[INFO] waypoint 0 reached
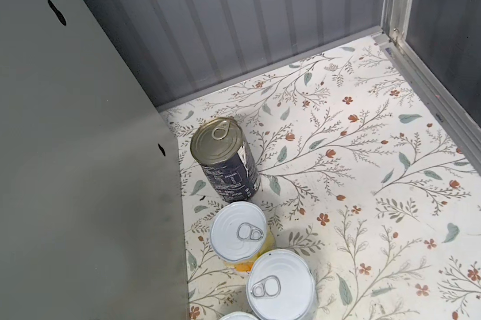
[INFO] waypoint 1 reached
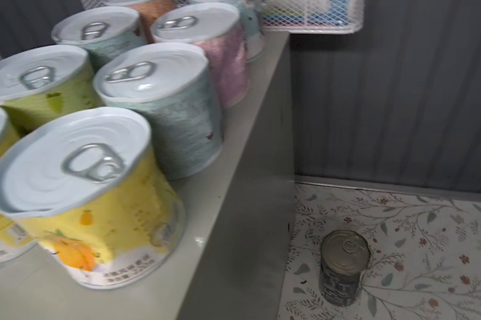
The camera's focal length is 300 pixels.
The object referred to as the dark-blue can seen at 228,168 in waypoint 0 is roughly 121 mm long.
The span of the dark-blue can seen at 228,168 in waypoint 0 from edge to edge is 69 mm.
